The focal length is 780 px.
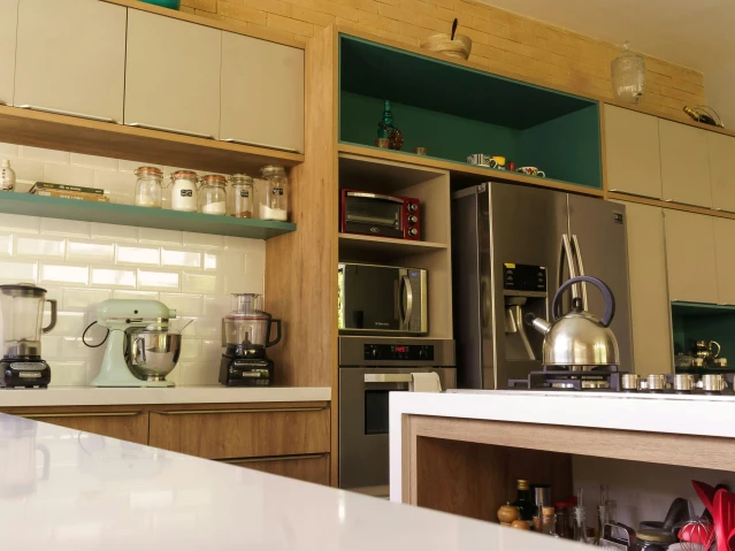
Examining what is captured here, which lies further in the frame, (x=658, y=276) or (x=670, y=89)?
(x=670, y=89)

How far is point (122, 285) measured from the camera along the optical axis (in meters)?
3.23

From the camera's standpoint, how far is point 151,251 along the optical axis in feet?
10.9

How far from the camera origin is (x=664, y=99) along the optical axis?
5.54 meters

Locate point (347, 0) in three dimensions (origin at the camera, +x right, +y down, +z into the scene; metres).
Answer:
(-0.10, -1.44, 4.10)

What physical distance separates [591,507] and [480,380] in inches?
58.6

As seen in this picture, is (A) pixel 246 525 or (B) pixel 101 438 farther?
(B) pixel 101 438

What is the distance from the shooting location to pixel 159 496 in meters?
0.38

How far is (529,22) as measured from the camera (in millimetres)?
4857

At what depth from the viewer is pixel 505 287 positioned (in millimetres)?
3577

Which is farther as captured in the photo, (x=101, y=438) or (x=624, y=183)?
(x=624, y=183)

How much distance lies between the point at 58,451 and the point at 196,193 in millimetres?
2744

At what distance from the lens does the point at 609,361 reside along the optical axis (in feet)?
6.09

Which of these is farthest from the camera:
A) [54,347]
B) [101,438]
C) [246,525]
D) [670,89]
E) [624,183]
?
[670,89]

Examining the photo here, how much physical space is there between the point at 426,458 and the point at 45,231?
2.00 m

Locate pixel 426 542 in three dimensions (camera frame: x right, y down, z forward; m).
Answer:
(0.02, 0.09, 0.28)

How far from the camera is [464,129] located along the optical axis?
4.49 meters

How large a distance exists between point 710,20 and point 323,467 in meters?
3.78

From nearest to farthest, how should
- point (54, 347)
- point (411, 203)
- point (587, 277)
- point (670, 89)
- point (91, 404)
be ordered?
point (587, 277), point (91, 404), point (54, 347), point (411, 203), point (670, 89)

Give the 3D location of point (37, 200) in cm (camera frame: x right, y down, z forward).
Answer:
(-120, -27, 279)

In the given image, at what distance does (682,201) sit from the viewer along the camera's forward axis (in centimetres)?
457

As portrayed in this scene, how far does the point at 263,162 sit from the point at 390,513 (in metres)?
3.18

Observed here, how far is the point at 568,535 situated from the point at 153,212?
193cm
